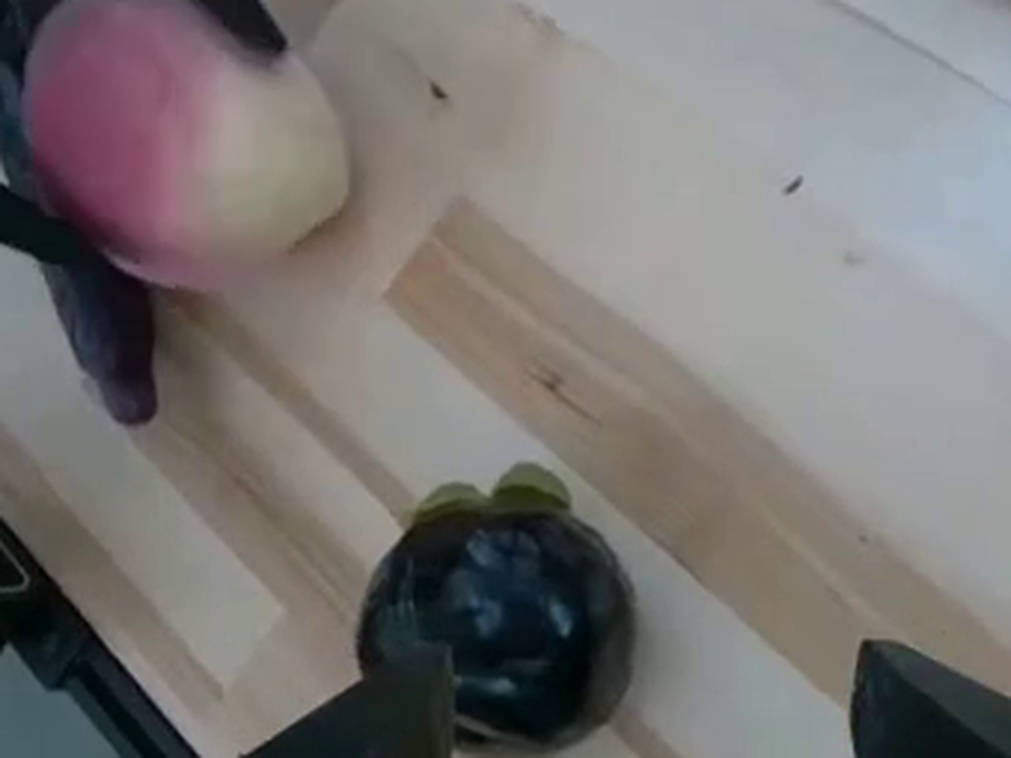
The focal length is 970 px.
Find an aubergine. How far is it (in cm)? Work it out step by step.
Position in the image: (501, 584)
Edge pixels: (404, 532), (622, 697)
Apparent size = √((622 − 404)² + (697 − 532)²) = 273 px
Actual size ≈ 6.2 cm
Depth = focal length × actual size ÷ apparent size = 970 × 6.2 ÷ 273 = 22.0 cm
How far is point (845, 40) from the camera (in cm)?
23.9
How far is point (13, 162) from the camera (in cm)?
29.0
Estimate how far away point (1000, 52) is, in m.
0.226
